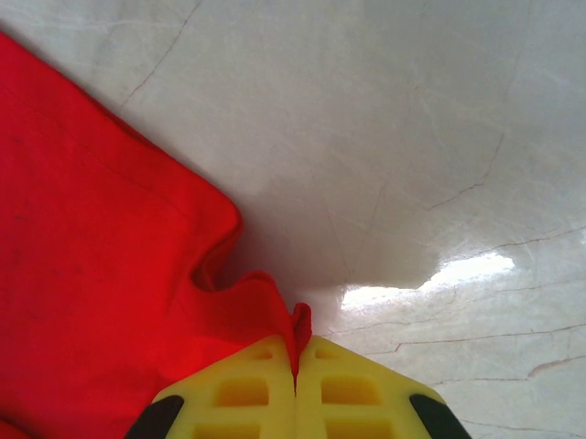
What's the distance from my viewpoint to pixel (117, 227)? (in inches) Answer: Roughly 4.5 in.
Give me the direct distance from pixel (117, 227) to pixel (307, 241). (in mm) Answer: Roughly 62 mm.
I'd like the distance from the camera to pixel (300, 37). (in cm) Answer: Roughly 7.6 cm.
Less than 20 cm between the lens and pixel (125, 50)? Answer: Yes.
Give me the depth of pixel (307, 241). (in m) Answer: Roughly 0.100 m.
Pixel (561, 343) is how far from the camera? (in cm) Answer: Roughly 9.0 cm.
